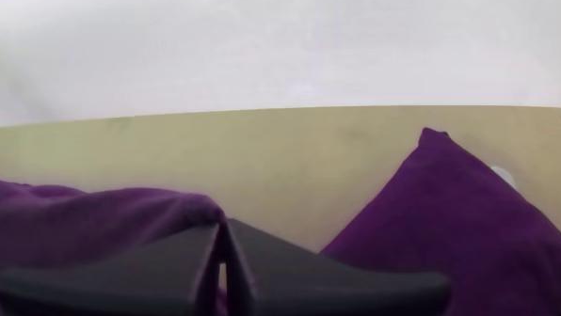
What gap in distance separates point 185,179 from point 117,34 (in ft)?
0.90

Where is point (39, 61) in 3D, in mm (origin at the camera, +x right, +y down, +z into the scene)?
(-461, -187, 478)

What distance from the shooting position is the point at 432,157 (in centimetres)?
22.1

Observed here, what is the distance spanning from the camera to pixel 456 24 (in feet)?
1.17

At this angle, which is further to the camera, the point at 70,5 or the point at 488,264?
the point at 70,5

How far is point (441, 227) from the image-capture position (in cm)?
19.0

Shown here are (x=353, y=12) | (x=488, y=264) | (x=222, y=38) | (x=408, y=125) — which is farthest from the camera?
(x=222, y=38)

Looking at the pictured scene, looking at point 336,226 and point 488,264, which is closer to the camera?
point 488,264

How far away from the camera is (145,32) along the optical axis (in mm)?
421

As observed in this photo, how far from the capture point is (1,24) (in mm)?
394

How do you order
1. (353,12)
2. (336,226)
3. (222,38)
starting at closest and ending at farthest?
(336,226), (353,12), (222,38)

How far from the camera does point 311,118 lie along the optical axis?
0.35 meters

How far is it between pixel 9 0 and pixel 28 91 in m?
0.27

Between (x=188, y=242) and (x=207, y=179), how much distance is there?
0.27 meters

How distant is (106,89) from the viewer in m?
0.53

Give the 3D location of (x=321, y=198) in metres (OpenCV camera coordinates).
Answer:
(0.039, 0.038, 0.300)

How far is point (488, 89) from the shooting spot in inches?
17.01

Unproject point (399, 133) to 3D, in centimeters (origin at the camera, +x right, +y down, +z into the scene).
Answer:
(12.6, -2.5, 32.4)

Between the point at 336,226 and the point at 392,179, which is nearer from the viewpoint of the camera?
the point at 392,179

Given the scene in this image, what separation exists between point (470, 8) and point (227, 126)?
34.9cm

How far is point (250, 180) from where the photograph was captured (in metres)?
0.32

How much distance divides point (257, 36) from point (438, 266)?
14.12 inches

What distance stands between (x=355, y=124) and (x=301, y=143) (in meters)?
0.06
